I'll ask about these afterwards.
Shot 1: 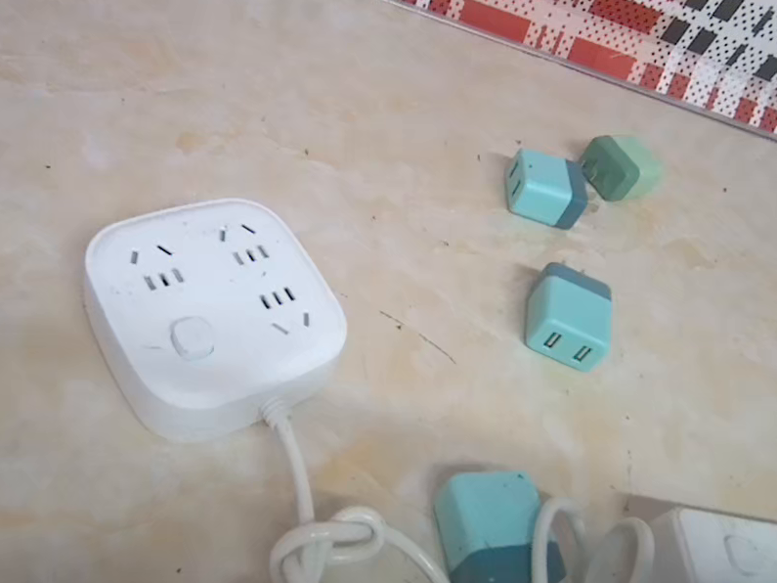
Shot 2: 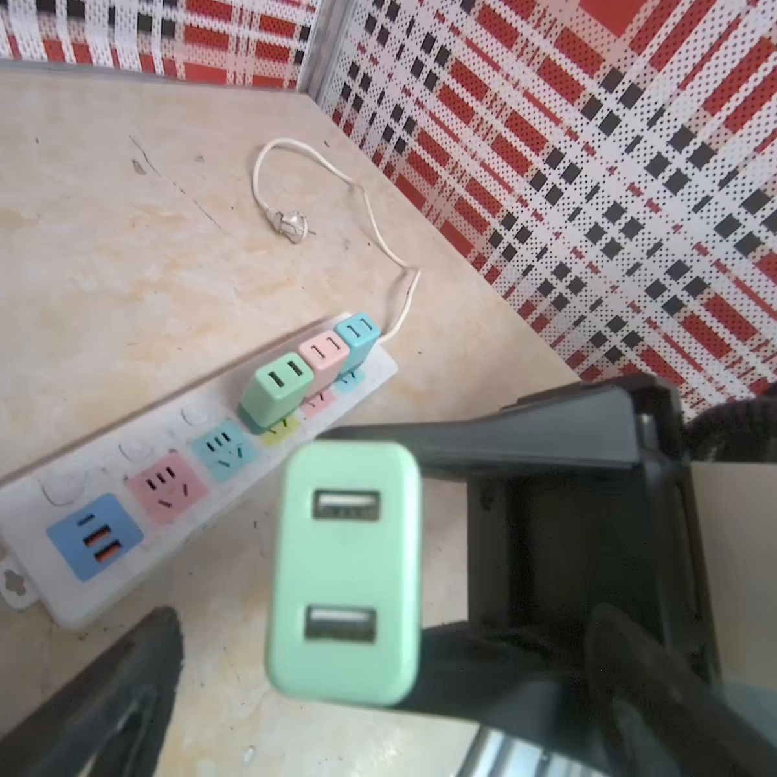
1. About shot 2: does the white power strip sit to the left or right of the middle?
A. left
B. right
A
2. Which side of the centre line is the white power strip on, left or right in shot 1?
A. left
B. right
B
